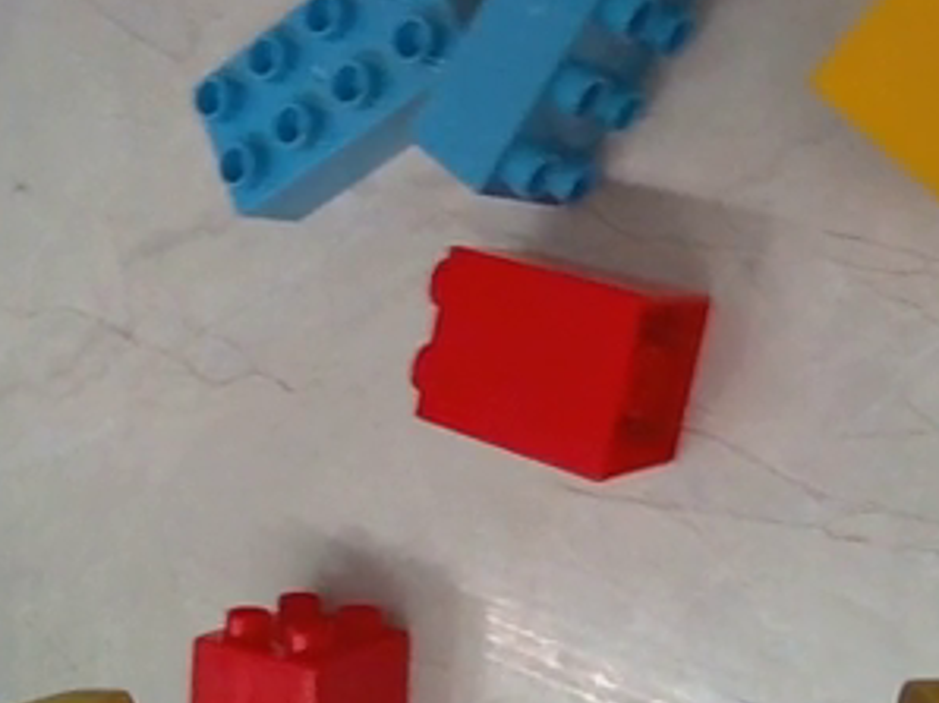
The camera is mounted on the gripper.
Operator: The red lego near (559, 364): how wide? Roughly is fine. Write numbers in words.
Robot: three centimetres
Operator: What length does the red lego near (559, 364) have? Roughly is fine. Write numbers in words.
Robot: five centimetres
